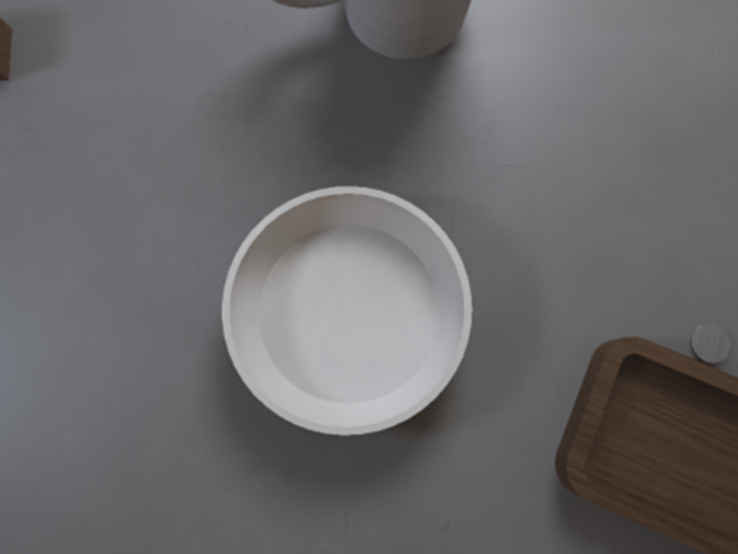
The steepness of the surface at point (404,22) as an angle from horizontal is 87 degrees.
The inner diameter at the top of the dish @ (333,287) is 11.1 centimeters.
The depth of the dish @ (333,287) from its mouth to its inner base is 2.1 centimeters.
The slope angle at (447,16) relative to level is 86 degrees.
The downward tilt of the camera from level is 80 degrees.
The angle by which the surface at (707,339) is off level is 0 degrees.
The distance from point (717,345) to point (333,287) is 19.7 centimeters.
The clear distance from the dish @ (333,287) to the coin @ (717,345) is 11.9 centimeters.
